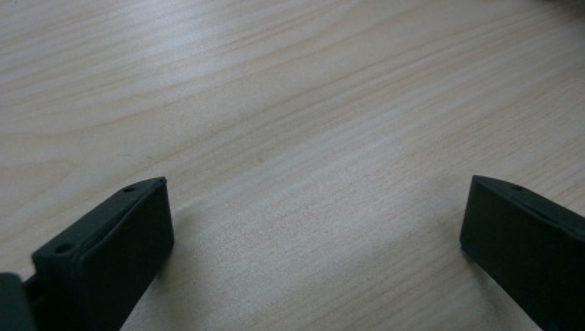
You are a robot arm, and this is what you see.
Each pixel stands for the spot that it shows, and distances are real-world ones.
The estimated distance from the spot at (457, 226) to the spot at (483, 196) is 3 centimetres.
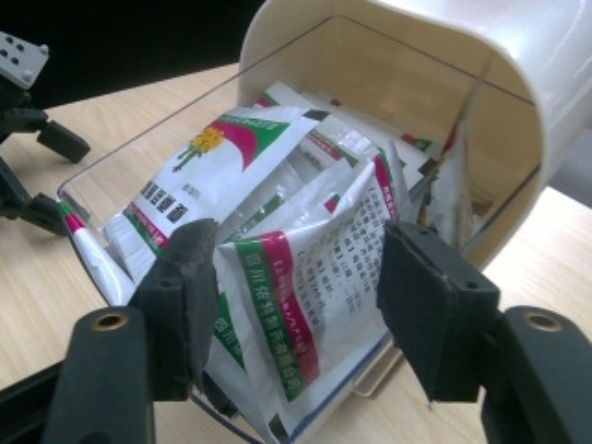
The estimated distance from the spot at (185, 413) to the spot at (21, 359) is 10 centimetres.
